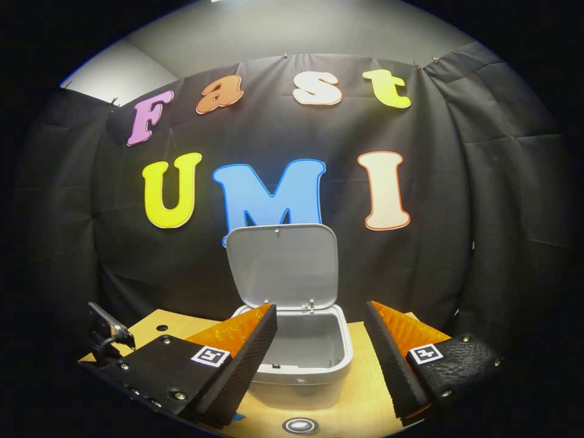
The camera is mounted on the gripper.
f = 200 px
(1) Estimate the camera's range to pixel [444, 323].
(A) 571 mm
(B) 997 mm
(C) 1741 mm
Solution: (A) 571 mm
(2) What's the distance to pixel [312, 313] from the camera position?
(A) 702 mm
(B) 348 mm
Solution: (B) 348 mm
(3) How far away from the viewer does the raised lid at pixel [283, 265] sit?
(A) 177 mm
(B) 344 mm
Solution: (B) 344 mm
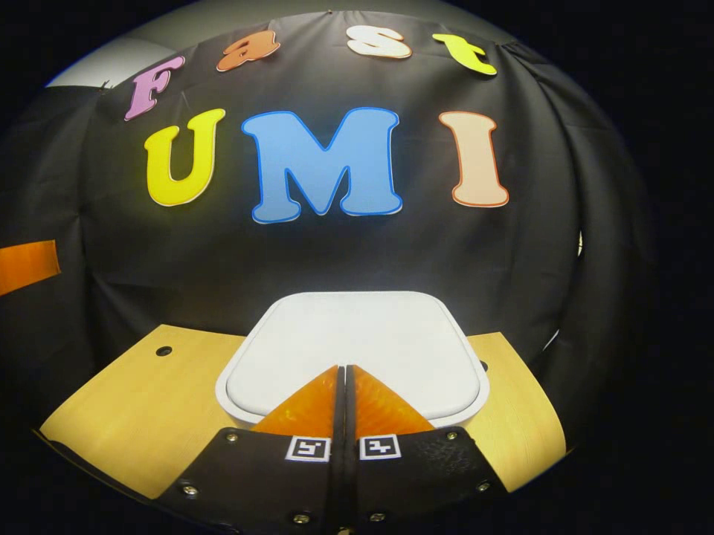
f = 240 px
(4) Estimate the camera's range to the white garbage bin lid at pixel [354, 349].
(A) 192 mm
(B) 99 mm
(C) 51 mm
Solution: (A) 192 mm
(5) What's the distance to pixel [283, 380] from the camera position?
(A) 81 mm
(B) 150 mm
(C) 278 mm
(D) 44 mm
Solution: (B) 150 mm
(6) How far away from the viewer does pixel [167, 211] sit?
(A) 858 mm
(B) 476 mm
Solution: (B) 476 mm
